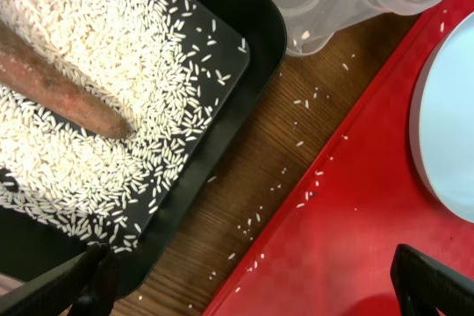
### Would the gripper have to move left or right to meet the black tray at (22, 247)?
left

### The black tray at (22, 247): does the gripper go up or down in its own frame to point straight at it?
down

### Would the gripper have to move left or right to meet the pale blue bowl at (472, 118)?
right

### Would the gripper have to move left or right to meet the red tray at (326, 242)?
right

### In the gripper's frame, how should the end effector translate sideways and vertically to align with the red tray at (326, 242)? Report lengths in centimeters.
right 5.7cm / down 8.8cm

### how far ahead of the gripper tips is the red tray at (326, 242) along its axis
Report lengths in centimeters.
10.4cm

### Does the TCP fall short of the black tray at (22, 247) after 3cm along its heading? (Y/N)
Y

